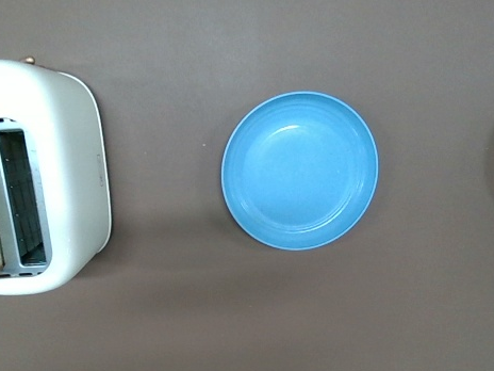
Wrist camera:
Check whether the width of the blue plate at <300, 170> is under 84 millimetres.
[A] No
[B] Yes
A
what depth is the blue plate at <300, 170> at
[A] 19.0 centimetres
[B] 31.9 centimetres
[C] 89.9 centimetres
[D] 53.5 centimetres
D
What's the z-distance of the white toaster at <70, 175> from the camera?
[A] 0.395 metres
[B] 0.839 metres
A
